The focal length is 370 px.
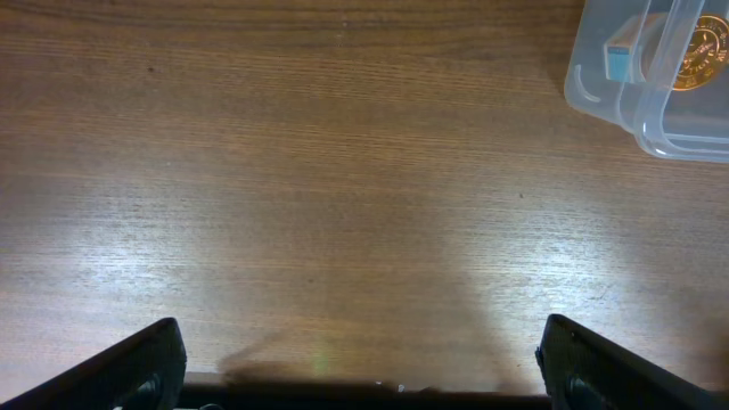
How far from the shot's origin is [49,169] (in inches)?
10.81

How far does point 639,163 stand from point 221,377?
0.407 meters

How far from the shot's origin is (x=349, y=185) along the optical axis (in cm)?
28.1

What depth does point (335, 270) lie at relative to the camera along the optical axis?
1.018ft

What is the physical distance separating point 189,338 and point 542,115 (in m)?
0.351

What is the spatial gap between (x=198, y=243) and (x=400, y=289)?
0.172 metres

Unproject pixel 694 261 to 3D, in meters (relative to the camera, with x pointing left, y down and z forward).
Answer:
(-0.278, 0.047, 0.310)

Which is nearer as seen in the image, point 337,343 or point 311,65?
point 311,65

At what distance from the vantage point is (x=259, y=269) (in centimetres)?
30.9

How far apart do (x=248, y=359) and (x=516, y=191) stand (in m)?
0.282

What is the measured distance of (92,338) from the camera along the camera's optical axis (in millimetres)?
337

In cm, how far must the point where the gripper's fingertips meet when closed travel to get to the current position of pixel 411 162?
19.4

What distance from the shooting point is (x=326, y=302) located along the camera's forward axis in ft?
1.058

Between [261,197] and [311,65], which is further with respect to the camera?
[261,197]

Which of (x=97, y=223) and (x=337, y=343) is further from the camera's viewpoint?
(x=337, y=343)

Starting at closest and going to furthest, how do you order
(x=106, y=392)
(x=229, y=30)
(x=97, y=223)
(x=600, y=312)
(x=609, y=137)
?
(x=106, y=392), (x=229, y=30), (x=609, y=137), (x=97, y=223), (x=600, y=312)

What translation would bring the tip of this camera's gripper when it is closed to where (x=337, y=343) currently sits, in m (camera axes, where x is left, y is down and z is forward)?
(0.025, 0.093, 0.245)

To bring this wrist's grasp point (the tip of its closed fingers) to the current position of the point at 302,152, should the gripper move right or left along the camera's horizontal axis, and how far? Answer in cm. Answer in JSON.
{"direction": "left", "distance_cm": 4.6}

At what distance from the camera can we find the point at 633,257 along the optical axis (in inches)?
12.13

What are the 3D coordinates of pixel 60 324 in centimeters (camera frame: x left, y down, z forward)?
(27.6, 10.6, 33.1)

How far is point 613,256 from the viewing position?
307mm

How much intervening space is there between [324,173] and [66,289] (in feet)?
0.822

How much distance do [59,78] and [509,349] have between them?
0.419 m

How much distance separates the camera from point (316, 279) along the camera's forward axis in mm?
313

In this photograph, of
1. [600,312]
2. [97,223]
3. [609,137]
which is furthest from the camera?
[600,312]

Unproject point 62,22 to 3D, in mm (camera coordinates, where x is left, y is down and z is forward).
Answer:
(197, -119, 237)

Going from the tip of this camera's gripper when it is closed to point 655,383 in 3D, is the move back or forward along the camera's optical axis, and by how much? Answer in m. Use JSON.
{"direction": "back", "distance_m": 0.034}
